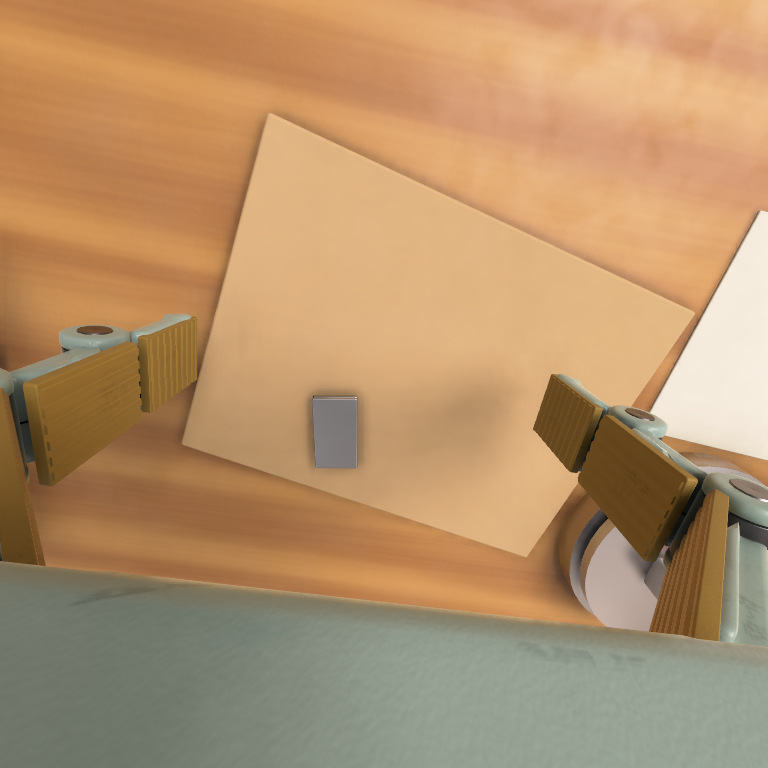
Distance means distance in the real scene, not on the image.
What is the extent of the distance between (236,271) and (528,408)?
0.633 feet

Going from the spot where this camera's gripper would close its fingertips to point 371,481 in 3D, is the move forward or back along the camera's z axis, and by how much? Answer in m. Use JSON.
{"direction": "forward", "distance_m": 0.068}

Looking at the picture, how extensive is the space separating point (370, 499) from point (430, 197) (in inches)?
7.61

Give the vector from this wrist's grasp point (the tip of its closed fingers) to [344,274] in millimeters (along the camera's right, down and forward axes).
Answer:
(-17, -57, 19)

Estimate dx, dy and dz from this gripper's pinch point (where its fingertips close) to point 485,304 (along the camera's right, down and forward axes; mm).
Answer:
(63, -41, 26)

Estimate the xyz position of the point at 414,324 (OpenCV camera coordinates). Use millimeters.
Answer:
(18, -35, 229)

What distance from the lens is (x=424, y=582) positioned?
312mm

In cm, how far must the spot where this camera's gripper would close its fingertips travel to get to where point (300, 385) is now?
6.3

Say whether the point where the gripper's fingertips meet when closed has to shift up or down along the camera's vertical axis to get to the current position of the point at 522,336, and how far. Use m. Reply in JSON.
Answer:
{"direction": "up", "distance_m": 0.024}

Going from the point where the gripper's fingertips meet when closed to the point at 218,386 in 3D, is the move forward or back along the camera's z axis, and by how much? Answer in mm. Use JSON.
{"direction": "forward", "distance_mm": 42}

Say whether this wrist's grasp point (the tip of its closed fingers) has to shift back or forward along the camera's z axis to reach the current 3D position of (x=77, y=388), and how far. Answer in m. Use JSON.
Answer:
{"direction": "back", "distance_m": 0.084}

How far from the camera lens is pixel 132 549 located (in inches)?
11.66

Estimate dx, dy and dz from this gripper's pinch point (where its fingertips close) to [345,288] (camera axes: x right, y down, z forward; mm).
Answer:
(-17, -50, 22)

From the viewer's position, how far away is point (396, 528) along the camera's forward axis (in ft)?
0.960

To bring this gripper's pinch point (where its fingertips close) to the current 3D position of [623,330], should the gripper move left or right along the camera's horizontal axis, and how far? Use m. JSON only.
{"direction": "right", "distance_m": 0.146}

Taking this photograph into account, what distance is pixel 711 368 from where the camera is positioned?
9.78 inches

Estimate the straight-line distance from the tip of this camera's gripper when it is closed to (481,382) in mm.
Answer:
78

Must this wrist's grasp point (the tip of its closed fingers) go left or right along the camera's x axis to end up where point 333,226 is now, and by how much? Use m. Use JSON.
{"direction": "left", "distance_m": 0.022}

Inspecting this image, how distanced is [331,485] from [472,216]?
0.189 m

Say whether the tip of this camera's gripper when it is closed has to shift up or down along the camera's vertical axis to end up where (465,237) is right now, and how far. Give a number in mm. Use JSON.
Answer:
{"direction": "up", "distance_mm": 75}
